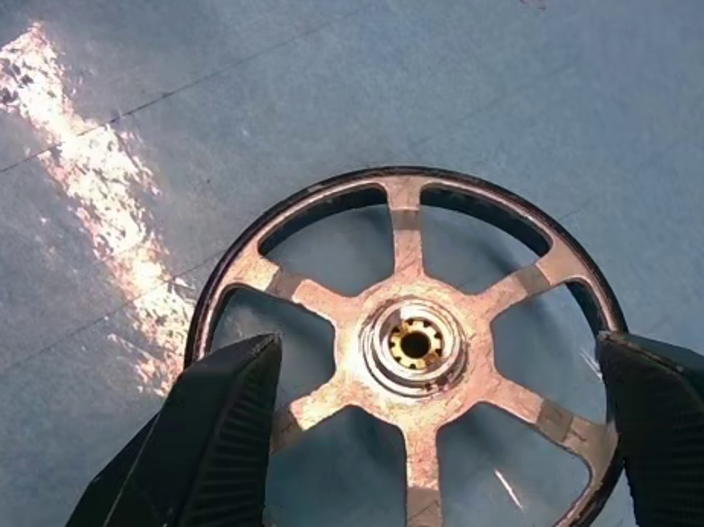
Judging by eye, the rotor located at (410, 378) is 0.10 m from the camera.
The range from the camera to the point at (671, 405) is 0.08 m.
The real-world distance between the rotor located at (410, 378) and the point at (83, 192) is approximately 0.08 m.
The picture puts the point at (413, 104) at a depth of 0.16 m.
